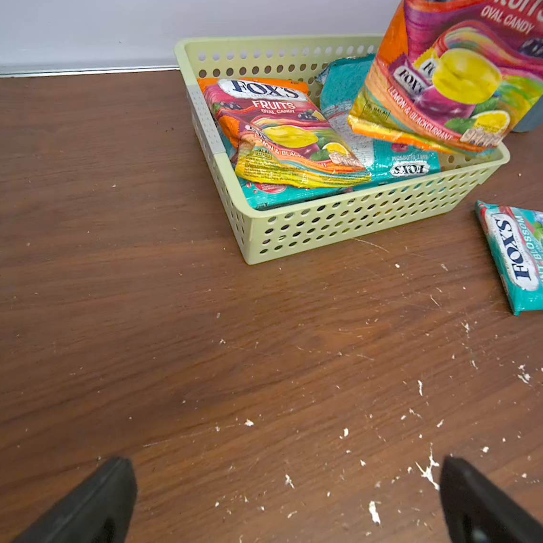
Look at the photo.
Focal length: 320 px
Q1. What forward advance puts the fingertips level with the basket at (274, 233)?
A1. 8.0 inches

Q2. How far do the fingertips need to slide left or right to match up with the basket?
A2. left by 0.3 inches

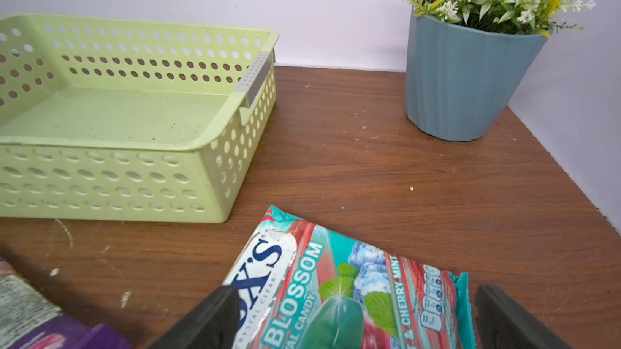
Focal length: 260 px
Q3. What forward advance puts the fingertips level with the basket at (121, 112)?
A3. 9.4 inches

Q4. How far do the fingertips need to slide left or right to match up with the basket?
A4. left by 10.9 inches

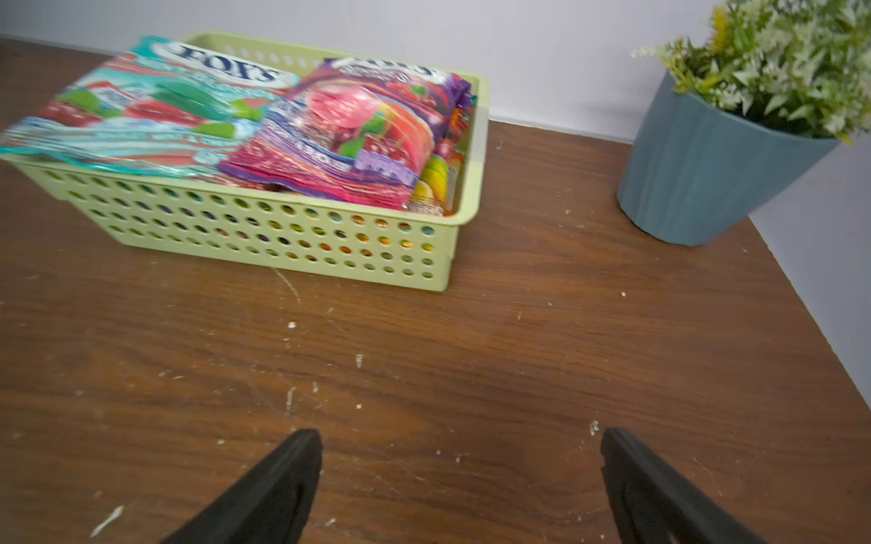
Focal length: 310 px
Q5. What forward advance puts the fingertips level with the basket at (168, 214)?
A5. 5.8 inches

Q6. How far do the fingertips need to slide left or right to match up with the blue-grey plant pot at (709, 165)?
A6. right by 8.3 inches

